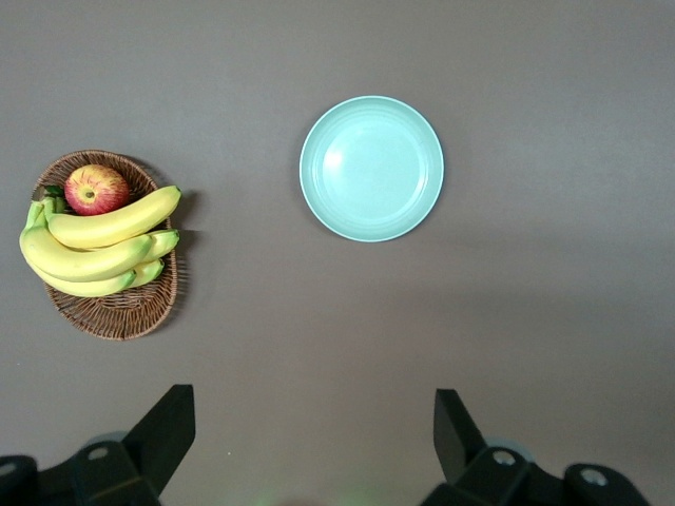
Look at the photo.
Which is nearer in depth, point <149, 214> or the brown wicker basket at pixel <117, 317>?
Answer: point <149, 214>
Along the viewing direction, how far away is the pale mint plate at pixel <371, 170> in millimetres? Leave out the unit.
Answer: 581
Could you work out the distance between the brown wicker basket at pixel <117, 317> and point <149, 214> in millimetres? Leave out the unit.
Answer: 198
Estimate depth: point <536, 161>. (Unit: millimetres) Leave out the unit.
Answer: 576
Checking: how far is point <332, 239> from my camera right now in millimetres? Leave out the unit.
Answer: 608
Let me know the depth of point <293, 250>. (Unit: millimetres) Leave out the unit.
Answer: 614
